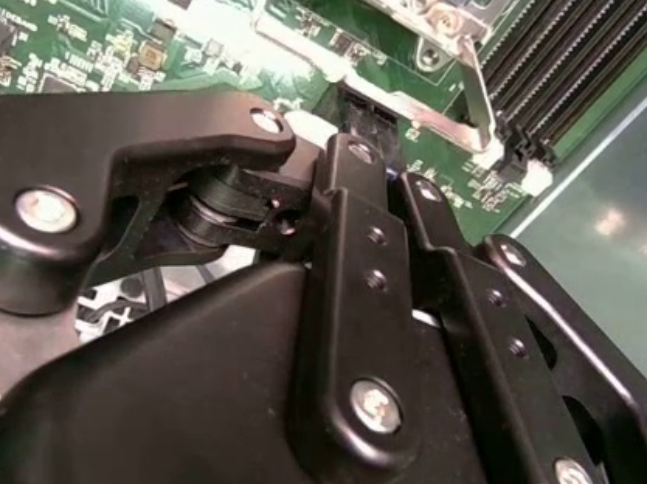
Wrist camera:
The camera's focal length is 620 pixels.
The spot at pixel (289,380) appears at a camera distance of 7.5 centimeters.
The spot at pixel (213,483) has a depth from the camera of 6.0 centimeters.
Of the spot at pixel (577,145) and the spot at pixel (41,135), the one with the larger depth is the spot at pixel (577,145).
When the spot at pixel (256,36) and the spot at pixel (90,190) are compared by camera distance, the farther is the spot at pixel (256,36).
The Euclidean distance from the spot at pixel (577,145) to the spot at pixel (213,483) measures 18.9 centimeters.
